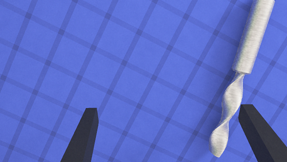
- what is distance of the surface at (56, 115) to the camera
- 17.9 centimetres, roughly.
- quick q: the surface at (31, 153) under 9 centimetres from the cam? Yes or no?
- no
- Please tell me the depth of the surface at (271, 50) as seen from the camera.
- 17.3 centimetres.
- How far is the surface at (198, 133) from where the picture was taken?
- Around 18.5 centimetres.
